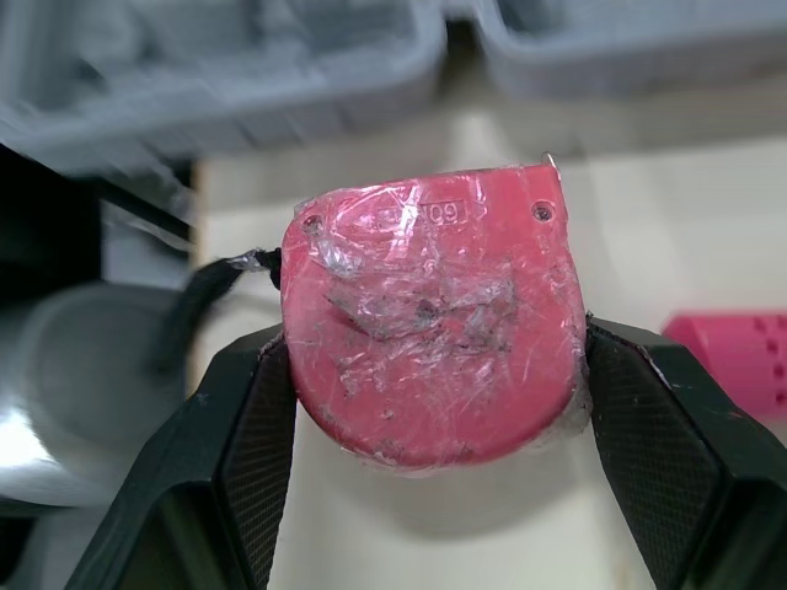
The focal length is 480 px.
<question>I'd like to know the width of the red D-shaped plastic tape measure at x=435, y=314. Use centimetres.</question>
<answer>A grasp on the red D-shaped plastic tape measure at x=435, y=314 requires a jaw opening of about 5.5 centimetres.</answer>
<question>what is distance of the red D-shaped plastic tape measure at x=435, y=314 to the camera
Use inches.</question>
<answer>In this image, the depth of the red D-shaped plastic tape measure at x=435, y=314 is roughly 3.5 inches.</answer>
